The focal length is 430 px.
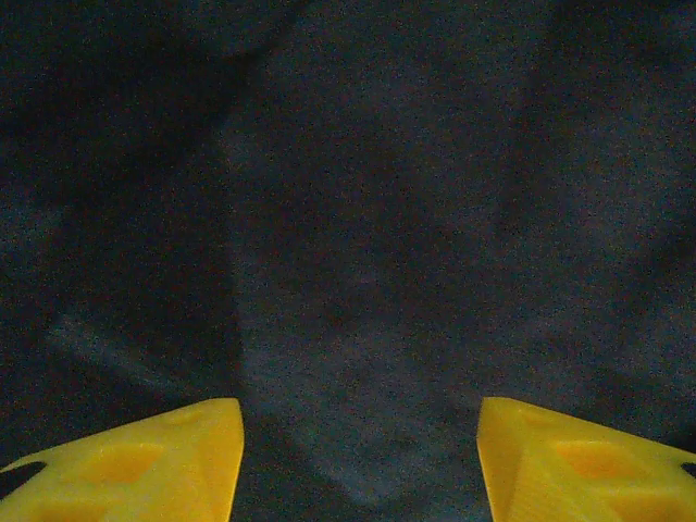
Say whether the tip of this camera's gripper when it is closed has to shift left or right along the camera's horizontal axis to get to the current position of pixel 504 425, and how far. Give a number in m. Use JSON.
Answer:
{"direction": "right", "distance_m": 0.027}

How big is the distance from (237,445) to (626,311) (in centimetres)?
11.4

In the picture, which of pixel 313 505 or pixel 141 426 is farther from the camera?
pixel 313 505

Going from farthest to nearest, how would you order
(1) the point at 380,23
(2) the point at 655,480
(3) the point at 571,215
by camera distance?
(3) the point at 571,215
(1) the point at 380,23
(2) the point at 655,480

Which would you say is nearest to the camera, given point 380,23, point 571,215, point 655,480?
point 655,480

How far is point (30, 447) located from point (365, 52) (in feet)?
0.394

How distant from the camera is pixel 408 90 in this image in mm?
93

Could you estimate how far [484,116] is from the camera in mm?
99

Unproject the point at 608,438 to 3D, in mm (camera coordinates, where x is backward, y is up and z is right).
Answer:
(-70, -30, 43)

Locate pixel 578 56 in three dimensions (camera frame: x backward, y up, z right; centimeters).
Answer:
(-9.8, 4.8, 5.2)

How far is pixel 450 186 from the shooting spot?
4.04 inches

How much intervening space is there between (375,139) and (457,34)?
28 millimetres

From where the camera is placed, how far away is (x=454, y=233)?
10.7 centimetres

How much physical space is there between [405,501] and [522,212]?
0.097 metres

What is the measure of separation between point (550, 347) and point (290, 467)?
8.3cm

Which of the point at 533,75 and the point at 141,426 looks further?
the point at 533,75

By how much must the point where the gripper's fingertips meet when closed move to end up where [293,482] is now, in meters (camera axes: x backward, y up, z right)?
(-0.032, -0.030, -0.019)

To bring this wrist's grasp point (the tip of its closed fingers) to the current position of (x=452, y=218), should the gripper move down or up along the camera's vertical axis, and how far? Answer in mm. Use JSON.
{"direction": "up", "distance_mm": 46}

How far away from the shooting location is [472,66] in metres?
0.094

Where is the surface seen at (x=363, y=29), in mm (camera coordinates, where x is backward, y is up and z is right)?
(-87, 48, 2)

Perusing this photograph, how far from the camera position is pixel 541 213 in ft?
0.361

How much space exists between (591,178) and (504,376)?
0.197 feet

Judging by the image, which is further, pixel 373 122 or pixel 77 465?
pixel 373 122

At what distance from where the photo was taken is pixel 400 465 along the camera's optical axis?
0.428 ft

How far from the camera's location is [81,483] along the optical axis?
0.060m

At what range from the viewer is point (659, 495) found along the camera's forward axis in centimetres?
5.7

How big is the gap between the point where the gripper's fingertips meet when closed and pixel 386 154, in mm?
60
